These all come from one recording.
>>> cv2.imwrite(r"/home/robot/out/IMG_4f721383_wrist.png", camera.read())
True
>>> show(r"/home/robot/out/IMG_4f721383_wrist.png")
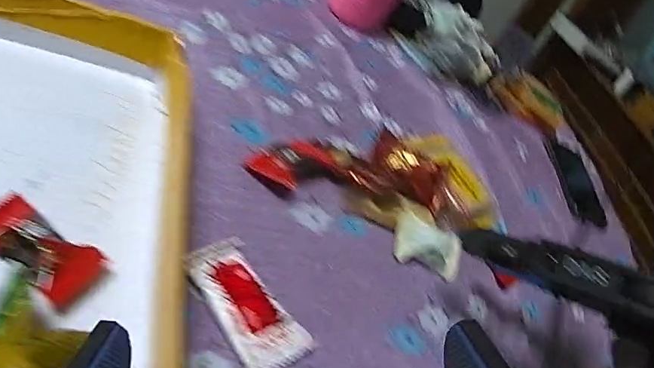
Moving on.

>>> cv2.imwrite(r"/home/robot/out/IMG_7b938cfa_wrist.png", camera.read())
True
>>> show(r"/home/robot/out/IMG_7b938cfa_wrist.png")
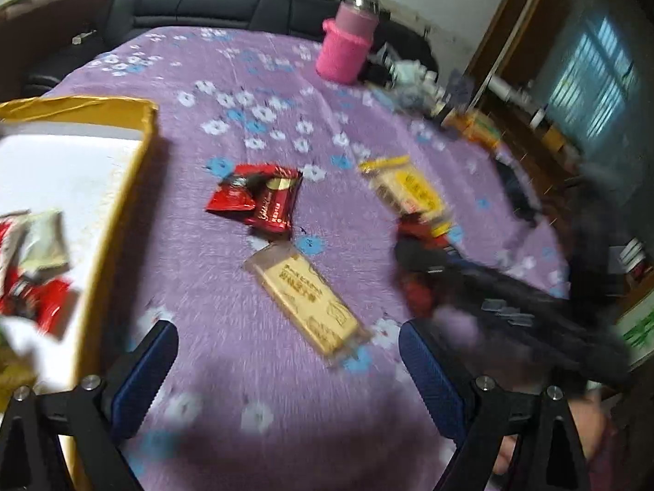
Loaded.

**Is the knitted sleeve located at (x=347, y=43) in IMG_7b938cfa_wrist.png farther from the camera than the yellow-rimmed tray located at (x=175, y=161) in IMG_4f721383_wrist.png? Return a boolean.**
true

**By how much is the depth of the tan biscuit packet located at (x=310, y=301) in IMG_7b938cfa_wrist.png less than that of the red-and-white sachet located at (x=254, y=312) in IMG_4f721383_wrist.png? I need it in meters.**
0.045 metres

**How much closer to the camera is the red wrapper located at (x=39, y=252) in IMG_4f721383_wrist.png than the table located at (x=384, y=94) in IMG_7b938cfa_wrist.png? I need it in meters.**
0.260 metres

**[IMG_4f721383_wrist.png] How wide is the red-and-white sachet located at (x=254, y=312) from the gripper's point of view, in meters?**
0.030 metres

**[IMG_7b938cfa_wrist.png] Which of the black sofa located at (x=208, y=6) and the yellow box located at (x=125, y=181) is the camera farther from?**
the black sofa

